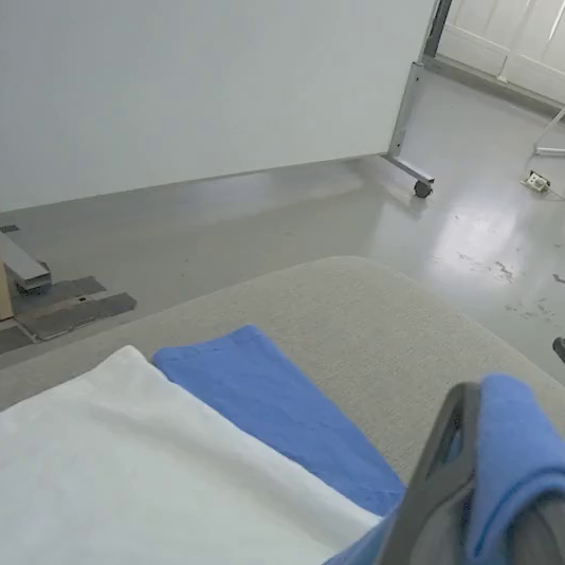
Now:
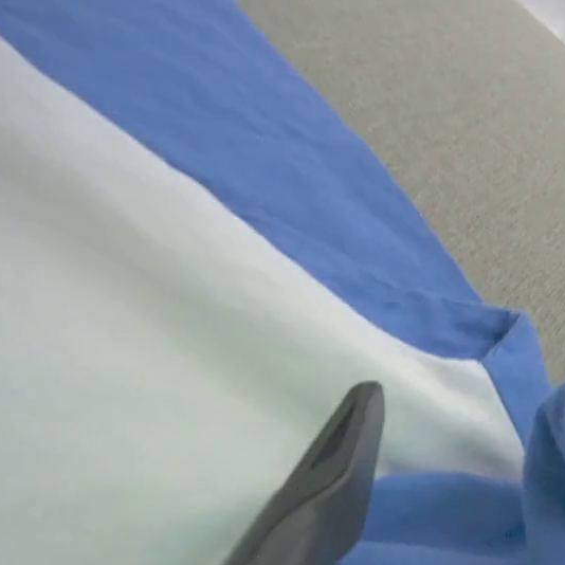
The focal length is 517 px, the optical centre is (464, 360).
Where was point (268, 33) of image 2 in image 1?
[312, 377]
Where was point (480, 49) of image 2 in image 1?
[411, 353]
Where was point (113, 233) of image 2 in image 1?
[273, 480]
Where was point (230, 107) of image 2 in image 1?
[302, 419]
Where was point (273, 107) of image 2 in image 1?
[318, 415]
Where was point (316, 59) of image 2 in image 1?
[333, 385]
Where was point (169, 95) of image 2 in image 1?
[281, 420]
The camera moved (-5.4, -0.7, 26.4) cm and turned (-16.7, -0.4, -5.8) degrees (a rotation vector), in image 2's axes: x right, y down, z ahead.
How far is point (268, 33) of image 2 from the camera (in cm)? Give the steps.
Match in image 1: (312, 377)
Lens distortion: small
With the camera's turn undone = (312, 377) rotated by (16.7, 0.4, 5.8) degrees = (317, 207)
Disparity in y = 207 − 33 = 174 px
Pixels from centre = 207 − 360 = -153 px
Depth = (focal length × move down − pixels from centre × move ahead) / disparity = (517 × (-0.7) − (-153) × 26.4) / 174 = (-361.9 − (-4039.2)) / 174 = 3677.3 / 174 = 21.1 cm
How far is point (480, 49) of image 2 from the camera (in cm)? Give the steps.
Match in image 1: (411, 353)
Lens distortion: small
With the camera's turn undone = (411, 353) rotated by (16.7, 0.4, 5.8) degrees = (421, 192)
Disparity in y = 192 − 49 = 143 px
Pixels from centre = 192 − 360 = -168 px
Depth = (focal length × move down − pixels from centre × move ahead) / disparity = (517 × (-0.7) − (-168) × 26.4) / 143 = (-361.9 − (-4435.2)) / 143 = 4073.3 / 143 = 28.5 cm
